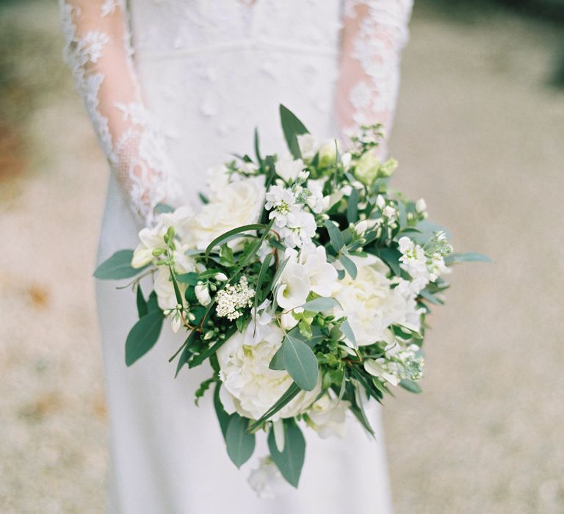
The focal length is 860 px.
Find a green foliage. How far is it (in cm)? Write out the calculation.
Pixel: (239, 440)
Opposite edges: (236, 414), (241, 465)
Span in pixels = sqrt((241 - 236)^2 + (465 - 414)^2) = 51 px
Actual span ≈ 6.0 cm
Depth = focal length * actual span / span in pixels = 860 * 6.0 / 51 = 101.2 cm
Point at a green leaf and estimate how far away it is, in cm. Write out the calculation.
Pixel: (289, 452)
Opposite edges: (287, 421), (291, 484)
Span in pixels = sqrt((291 - 287)^2 + (484 - 421)^2) = 63 px
Actual span ≈ 7.5 cm
Depth = focal length * actual span / span in pixels = 860 * 7.5 / 63 = 102.4 cm
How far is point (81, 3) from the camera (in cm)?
113.0
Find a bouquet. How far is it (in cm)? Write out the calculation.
Pixel: (291, 291)
Opposite edges: (197, 399), (394, 161)
Span in pixels = sqrt((394 - 197)^2 + (399 - 161)^2) = 309 px
Actual span ≈ 34.4 cm
Depth = focal length * actual span / span in pixels = 860 * 34.4 / 309 = 95.7 cm
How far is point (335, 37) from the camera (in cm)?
128.1
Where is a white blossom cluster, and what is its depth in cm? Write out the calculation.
Pixel: (422, 262)
Opposite edges: (407, 237), (432, 281)
Span in pixels = sqrt((432 - 407)^2 + (281 - 237)^2) = 51 px
Actual span ≈ 5.6 cm
Depth = focal length * actual span / span in pixels = 860 * 5.6 / 51 = 94.4 cm
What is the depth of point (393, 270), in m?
0.99
